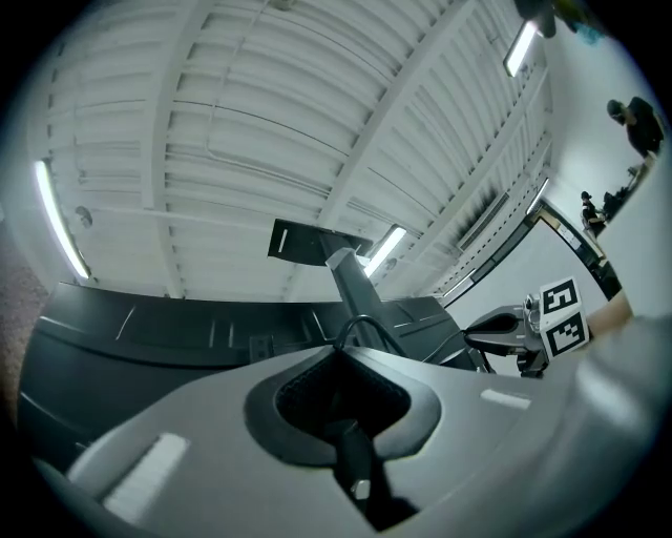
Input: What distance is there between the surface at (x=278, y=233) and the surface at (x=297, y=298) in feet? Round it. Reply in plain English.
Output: Roughly 7 feet.
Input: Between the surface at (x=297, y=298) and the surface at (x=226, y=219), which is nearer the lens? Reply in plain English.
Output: The surface at (x=226, y=219) is in front.
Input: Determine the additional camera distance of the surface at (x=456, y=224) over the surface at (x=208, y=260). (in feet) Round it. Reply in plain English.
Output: Around 3 feet deeper.
